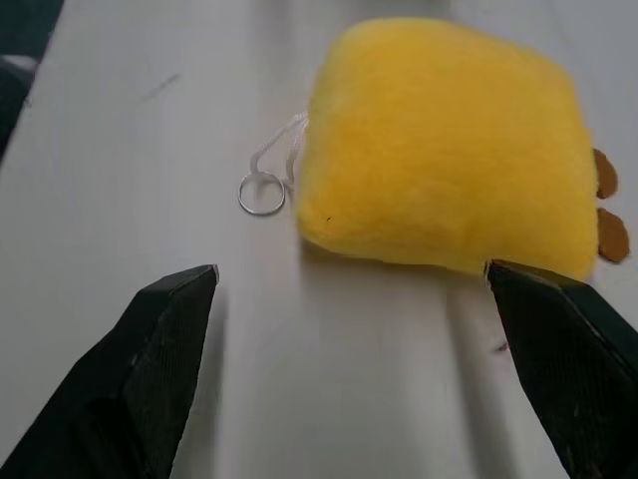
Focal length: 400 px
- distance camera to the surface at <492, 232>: 10.3 centimetres
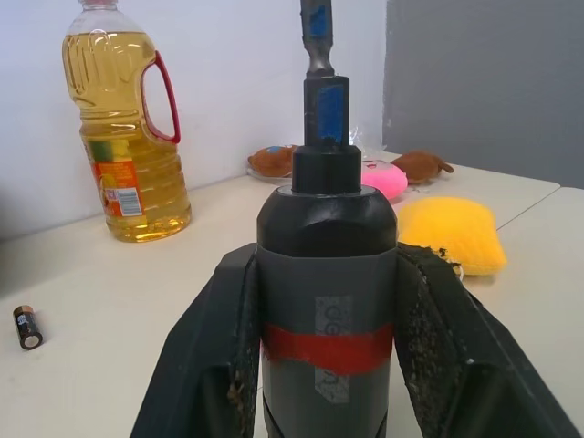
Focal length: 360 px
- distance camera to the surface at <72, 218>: 46.3 centimetres
